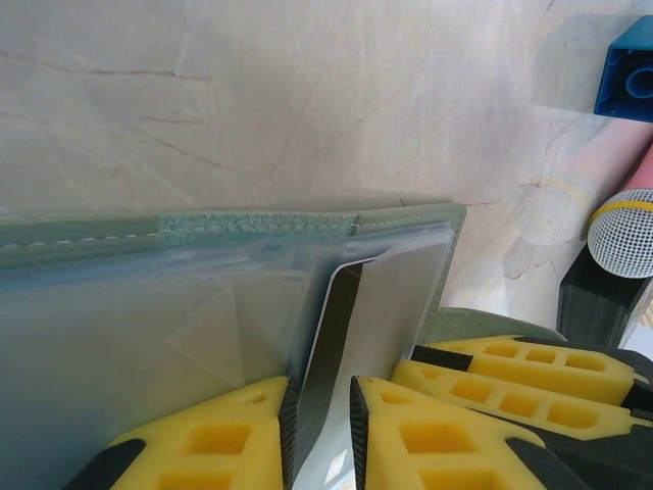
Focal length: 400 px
Which of the silver credit card located at 394,296 or the blue block located at 628,70 has the larger y coordinate if y increases upward in the image?
Answer:
The blue block
Using top-left origin pixel coordinates, which of the blue block located at 628,70 or the silver credit card located at 394,296 has the maximum vertical coordinate?
Answer:
The silver credit card
Scanning the image like a line of Arabic text, which would you come to first, the blue block located at 628,70 or the silver credit card located at 394,296?
Answer:
The blue block
To bring the camera into contact with one of the blue block located at 628,70 or the silver credit card located at 394,296, which needs less travel?
Answer:
The silver credit card
To push the silver credit card located at 394,296 toward the blue block located at 628,70, which side of the silver credit card located at 394,296 does my hand go on, left or right, from the camera's view?
Answer:
Left
